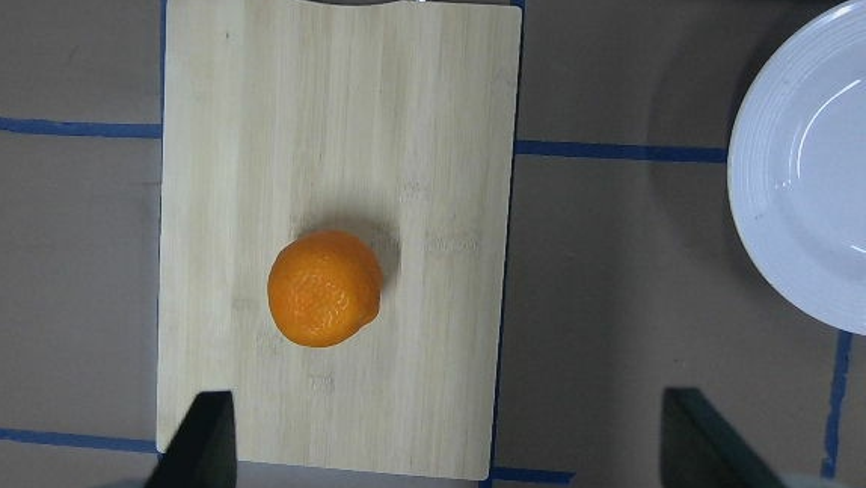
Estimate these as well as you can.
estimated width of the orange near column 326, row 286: 7 cm
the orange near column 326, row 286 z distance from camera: 42 cm
